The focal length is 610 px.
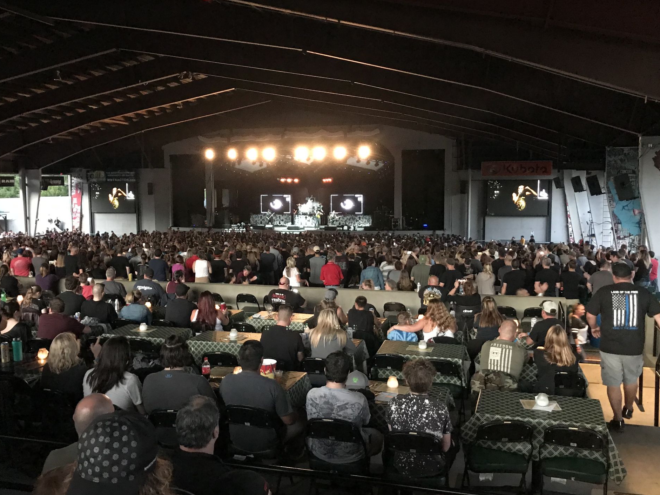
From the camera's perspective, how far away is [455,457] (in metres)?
5.60

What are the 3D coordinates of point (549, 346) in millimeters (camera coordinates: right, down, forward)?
(2218, 1008, 6347)

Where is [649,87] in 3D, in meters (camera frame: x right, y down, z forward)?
(3.82, -1.91, 7.56)

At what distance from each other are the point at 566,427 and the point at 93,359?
526cm

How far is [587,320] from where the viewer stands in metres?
6.35

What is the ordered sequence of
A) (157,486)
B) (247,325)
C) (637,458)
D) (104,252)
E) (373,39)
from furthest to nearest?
(104,252) → (373,39) → (247,325) → (637,458) → (157,486)

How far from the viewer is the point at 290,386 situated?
5.97 m

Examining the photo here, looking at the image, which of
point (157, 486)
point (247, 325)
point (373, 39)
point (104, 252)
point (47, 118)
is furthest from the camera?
point (47, 118)

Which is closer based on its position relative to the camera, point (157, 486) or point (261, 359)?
point (157, 486)

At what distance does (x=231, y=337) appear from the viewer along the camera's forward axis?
25.3 ft

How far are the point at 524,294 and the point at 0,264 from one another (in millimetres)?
11554

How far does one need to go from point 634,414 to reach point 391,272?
22.5 feet

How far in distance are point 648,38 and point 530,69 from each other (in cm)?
544

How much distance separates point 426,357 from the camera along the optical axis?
22.8 feet

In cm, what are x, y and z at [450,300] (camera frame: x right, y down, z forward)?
(206, 91, 1067)

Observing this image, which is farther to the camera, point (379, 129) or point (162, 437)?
point (379, 129)

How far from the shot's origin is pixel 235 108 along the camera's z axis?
26518 millimetres

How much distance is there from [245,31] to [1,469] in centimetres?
868

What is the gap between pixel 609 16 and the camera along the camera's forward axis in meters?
6.92

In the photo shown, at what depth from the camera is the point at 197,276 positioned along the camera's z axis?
12.9 m

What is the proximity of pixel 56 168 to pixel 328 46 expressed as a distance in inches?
1062

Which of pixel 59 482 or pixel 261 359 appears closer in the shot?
pixel 59 482

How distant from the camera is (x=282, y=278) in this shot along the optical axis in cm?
1100
